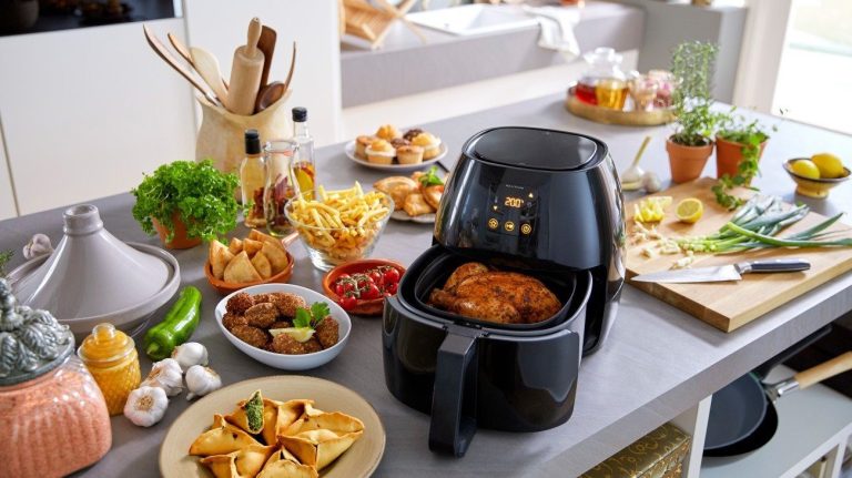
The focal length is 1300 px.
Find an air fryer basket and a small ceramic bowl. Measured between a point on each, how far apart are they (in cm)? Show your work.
Air fryer basket: at (455, 261), depth ≈ 179.3 cm
Small ceramic bowl: at (284, 357), depth ≈ 171.1 cm
Difference across the image ≈ 25.9 cm
Depth difference = 179.3 - 171.1 = 8.2 cm
Straight-line distance = sqrt(difference across the image^2 + depth difference^2) = sqrt(25.9^2 + 8.2^2) = 27.2 cm
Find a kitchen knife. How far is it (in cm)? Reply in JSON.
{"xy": [724, 272], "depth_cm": 196.4}
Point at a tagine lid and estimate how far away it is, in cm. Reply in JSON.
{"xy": [90, 271], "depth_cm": 173.2}
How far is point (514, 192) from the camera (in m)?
1.701
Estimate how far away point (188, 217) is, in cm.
201.4
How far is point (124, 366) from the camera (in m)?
1.631
